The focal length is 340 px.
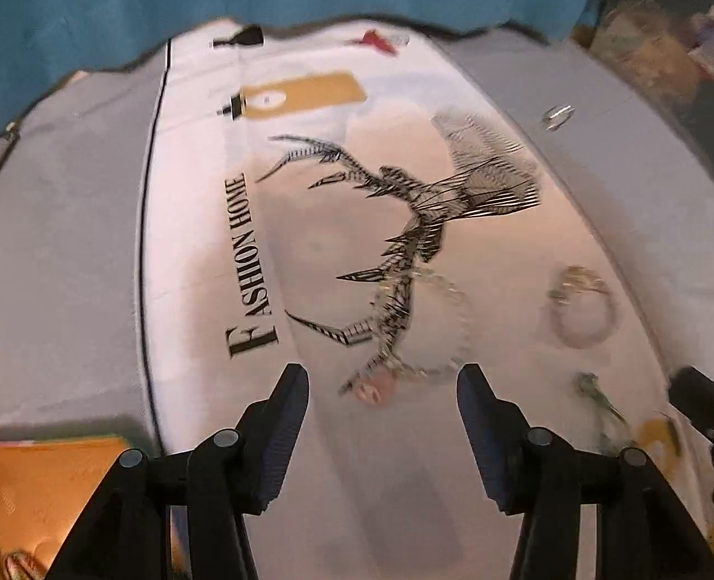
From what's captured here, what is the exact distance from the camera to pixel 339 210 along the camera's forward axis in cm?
21.1

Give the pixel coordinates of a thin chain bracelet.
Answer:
(429, 328)

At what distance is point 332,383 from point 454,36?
17.58 inches

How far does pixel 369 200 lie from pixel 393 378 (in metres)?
0.11

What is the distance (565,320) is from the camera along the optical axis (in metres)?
0.18

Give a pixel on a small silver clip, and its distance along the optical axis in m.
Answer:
(558, 115), 0.283 m

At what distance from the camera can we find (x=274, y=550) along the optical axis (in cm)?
12.7

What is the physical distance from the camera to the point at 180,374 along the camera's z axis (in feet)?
0.54

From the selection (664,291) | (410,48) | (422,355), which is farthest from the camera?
(410,48)

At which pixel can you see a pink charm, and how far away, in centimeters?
(373, 390), 16.5 centimeters

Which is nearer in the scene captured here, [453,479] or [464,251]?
[453,479]

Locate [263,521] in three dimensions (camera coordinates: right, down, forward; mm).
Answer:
(-47, 112, 134)

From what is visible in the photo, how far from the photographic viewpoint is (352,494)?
142 mm

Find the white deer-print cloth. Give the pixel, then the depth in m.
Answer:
[206, 350], 0.170 m

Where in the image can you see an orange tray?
(34,494)

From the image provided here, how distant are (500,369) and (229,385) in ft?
0.47

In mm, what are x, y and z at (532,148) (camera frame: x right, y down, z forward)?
(152, -124, 253)

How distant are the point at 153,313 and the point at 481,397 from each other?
0.587 feet

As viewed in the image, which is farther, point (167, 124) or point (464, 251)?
point (167, 124)

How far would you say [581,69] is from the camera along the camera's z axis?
1.173 feet

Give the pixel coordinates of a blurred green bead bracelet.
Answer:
(596, 394)

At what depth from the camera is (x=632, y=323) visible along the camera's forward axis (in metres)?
0.18

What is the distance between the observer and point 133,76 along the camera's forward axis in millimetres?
286
